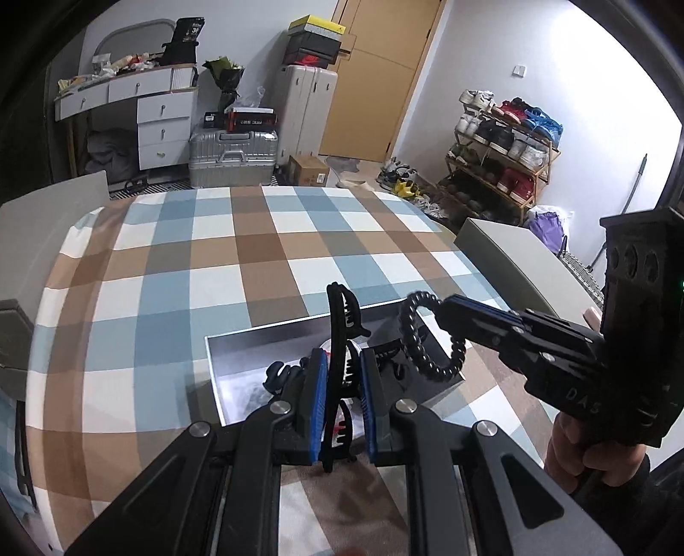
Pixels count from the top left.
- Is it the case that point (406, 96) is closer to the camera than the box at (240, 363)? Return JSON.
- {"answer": false}
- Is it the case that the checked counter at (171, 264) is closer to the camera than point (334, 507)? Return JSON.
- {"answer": false}
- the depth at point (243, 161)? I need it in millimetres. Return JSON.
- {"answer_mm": 1160}
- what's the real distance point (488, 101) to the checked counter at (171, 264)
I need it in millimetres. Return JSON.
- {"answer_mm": 1716}
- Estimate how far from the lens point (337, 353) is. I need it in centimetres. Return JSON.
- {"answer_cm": 11.7}
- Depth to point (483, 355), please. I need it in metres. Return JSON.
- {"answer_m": 0.299}
